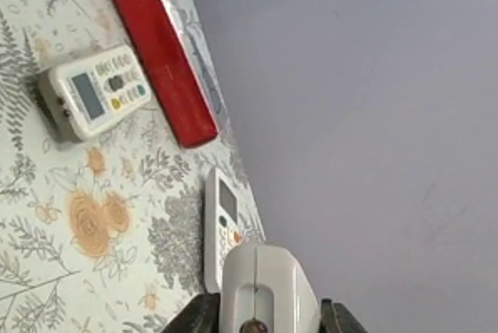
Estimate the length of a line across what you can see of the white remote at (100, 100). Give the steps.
True span ≈ 4.7 cm
Edges: (81, 59), (112, 126)
Apparent span = √((112 - 81)² + (126 - 59)²) = 74 px
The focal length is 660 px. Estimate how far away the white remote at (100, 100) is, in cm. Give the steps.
Distance from the camera = focal length · true span / apparent span = 660 · 4.7 / 74 = 41.9 cm
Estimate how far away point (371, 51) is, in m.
0.782
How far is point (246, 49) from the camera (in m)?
0.822
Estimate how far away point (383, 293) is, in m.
0.802
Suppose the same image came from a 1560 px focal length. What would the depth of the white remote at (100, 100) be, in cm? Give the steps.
Distance from the camera = focal length · true span / apparent span = 1560 · 4.7 / 74 = 99.1 cm
